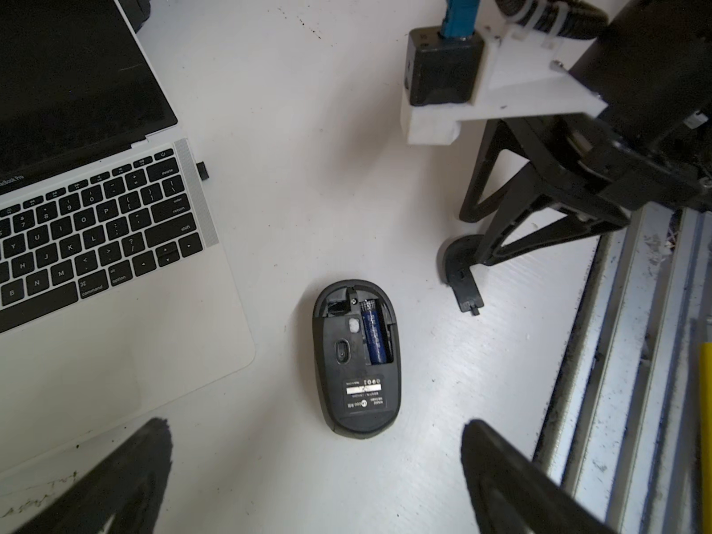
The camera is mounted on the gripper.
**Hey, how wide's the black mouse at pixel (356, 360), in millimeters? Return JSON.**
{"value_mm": 56}

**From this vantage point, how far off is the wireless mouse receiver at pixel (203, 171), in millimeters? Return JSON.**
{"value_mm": 264}

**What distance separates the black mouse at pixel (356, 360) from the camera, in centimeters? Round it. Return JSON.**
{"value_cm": 19}

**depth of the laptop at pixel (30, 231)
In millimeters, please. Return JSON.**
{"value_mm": 249}

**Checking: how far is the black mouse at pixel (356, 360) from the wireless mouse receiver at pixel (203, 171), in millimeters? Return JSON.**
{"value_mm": 198}

